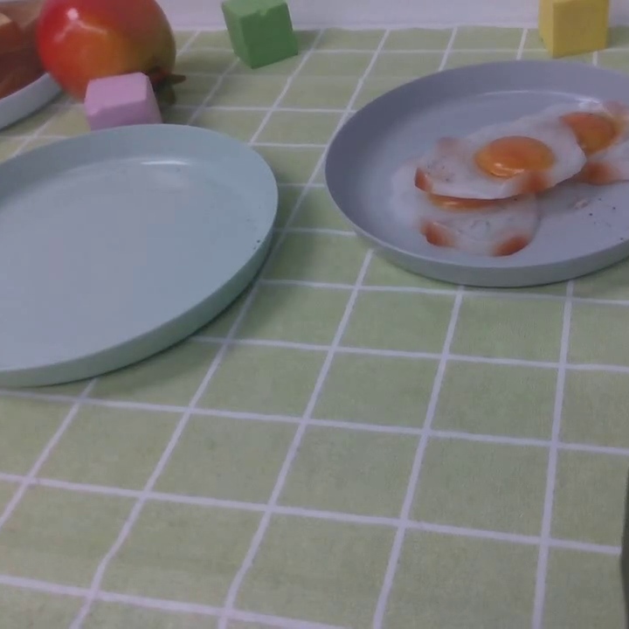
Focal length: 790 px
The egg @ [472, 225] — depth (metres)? 0.372
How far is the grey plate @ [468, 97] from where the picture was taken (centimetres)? 46.5
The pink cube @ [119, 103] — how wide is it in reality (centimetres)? 3.9
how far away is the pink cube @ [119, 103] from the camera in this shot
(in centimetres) 43.8
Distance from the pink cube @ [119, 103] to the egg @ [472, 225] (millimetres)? 215
